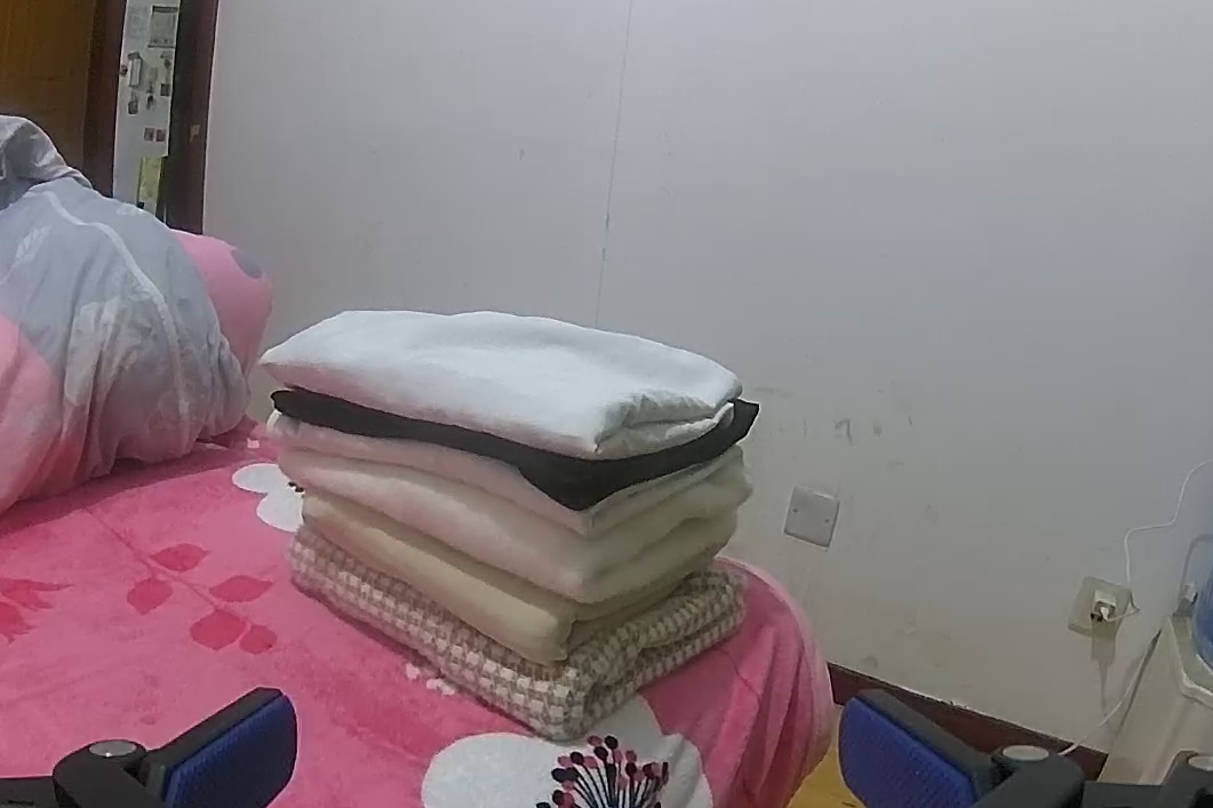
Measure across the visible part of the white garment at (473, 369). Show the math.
True size ≈ 30.1 cm
Edge pixels: (296, 334), (720, 420)
Size in pixels = √((720 − 296)² + (420 − 334)²) = 433 px
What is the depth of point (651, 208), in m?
1.417
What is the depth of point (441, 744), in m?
0.490
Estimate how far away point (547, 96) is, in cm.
145.9
